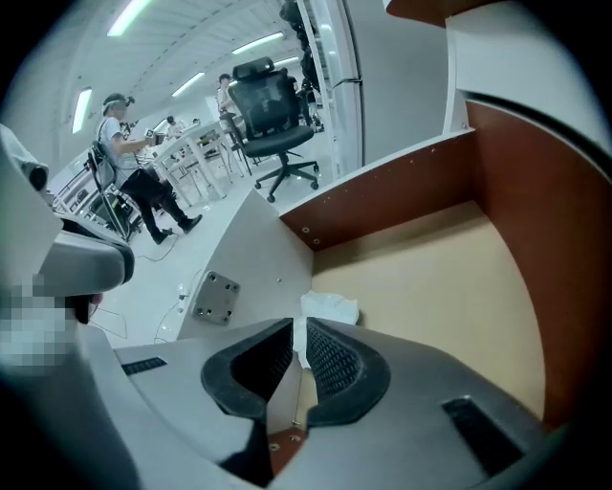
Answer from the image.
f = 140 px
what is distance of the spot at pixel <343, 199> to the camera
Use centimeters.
17.0 centimeters
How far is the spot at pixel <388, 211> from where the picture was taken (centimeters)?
17.2 centimeters
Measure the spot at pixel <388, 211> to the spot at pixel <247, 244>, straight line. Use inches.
7.1 inches
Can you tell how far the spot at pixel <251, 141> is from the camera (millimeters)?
1042 millimeters
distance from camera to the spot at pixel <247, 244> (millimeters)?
156 millimeters
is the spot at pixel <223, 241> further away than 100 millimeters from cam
Yes
